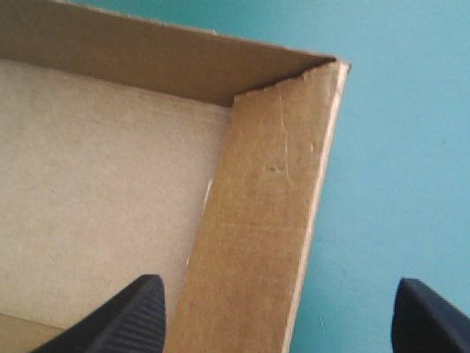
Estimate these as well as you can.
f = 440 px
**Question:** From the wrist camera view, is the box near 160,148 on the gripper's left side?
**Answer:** Yes

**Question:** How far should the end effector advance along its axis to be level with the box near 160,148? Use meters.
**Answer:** 0.208

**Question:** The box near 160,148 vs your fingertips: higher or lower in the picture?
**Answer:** Higher

